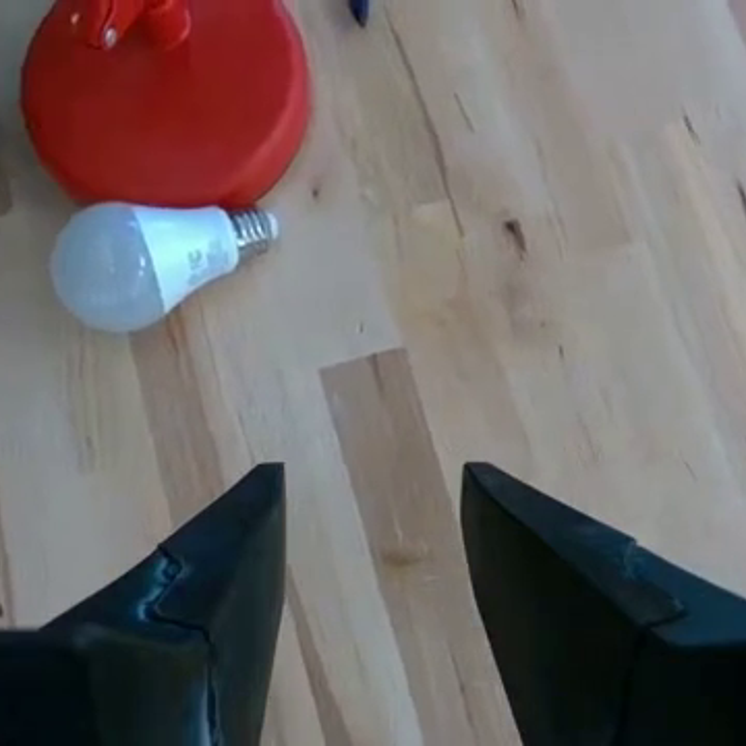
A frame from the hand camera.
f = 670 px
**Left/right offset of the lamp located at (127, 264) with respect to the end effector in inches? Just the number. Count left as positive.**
+3.6

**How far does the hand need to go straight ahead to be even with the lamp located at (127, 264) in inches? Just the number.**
7.5

